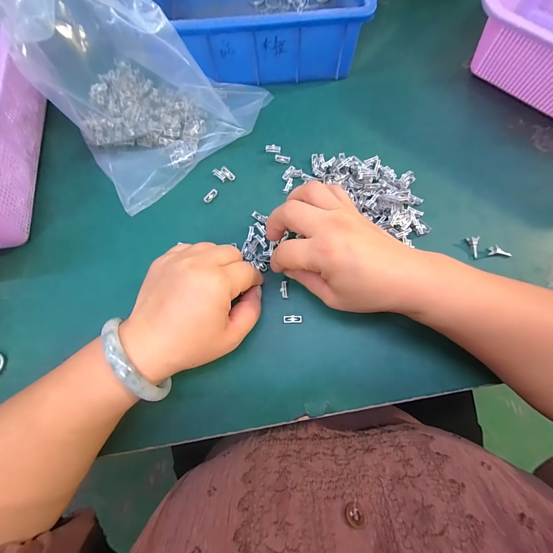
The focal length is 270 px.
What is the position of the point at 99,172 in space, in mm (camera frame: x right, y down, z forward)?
(-192, -113, 295)

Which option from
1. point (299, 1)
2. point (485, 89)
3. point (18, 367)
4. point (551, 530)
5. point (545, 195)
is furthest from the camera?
point (299, 1)

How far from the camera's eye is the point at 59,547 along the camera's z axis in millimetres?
178

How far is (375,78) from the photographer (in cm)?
33.1

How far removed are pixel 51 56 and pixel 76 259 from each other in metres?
0.208

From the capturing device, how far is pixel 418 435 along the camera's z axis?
21.1 centimetres

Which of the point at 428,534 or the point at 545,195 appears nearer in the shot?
the point at 428,534

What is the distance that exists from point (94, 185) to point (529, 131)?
0.479 m

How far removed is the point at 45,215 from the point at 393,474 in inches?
15.60

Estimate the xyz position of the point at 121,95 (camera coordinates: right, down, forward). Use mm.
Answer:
(-165, -193, 289)

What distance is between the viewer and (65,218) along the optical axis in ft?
0.946

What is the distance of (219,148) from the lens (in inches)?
11.87

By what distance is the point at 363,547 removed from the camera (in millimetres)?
155

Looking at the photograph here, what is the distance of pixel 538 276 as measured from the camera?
0.255 m

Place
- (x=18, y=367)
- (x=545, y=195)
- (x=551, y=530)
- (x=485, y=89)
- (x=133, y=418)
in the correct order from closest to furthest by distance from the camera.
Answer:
(x=551, y=530)
(x=133, y=418)
(x=18, y=367)
(x=545, y=195)
(x=485, y=89)

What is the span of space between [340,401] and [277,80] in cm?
35.8

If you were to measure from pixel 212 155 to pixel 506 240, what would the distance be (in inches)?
12.40

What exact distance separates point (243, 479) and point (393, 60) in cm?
46.8

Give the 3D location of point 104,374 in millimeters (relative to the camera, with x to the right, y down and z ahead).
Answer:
(-110, 63, 174)

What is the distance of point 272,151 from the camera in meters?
0.300

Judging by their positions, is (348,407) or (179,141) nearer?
(348,407)

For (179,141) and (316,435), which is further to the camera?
(179,141)

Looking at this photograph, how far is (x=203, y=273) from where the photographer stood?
18.3 cm
